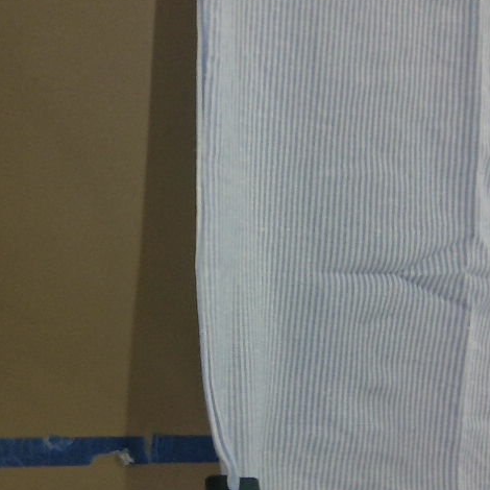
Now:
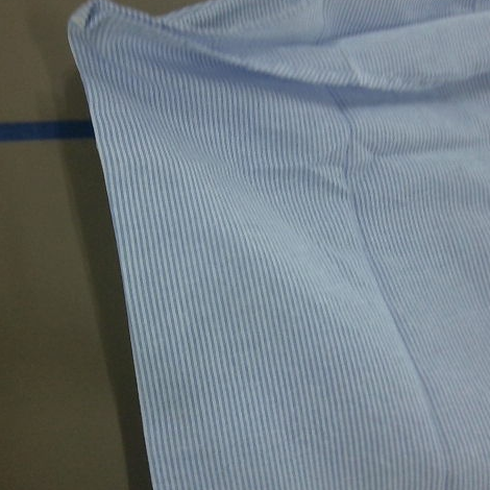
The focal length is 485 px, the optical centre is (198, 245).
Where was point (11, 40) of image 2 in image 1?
out of view
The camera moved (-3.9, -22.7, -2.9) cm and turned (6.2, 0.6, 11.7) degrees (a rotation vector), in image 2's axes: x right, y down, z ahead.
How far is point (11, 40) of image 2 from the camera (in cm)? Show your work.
In image 1: out of view, so can't triangulate
Depth: about 24.2 cm
